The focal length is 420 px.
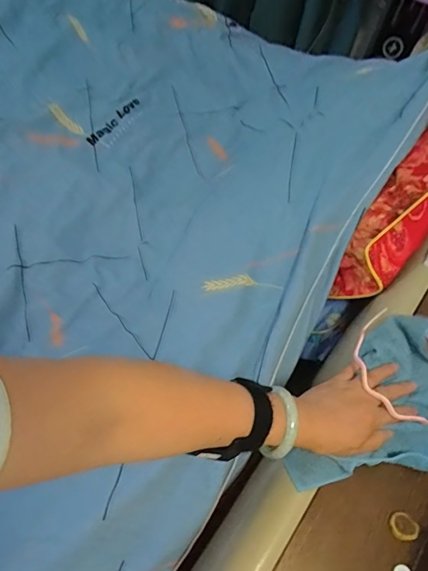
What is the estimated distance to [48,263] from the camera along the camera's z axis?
32.82 inches

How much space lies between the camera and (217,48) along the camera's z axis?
1.240 m

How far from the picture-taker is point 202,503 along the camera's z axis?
1.853 ft

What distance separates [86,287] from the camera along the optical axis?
2.667 ft

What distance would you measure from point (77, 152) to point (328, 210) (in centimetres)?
60.6

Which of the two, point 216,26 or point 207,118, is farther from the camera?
point 216,26

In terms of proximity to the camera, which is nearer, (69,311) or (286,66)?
(69,311)

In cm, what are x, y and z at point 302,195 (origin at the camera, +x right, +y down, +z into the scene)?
(14.4, -14.2, 74.7)

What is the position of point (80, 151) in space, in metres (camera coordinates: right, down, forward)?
(-0.310, -0.297, 1.013)

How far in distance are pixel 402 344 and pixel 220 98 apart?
85.5 centimetres

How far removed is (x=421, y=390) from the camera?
48.9 centimetres

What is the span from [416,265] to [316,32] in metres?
1.247

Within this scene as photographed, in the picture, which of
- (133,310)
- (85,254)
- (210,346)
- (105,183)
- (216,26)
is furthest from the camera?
(216,26)

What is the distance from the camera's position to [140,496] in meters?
0.536

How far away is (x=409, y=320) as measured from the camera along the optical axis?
513 millimetres

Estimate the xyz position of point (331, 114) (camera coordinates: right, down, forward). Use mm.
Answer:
(208, -298, 841)

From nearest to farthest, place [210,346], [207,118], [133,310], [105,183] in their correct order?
[210,346] → [133,310] → [105,183] → [207,118]

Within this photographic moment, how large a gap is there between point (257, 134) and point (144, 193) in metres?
0.306

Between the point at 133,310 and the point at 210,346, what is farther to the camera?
the point at 133,310

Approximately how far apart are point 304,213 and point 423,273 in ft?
0.722

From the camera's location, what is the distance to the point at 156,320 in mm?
725

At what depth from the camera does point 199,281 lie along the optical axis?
2.479ft

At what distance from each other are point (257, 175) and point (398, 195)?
0.966 ft
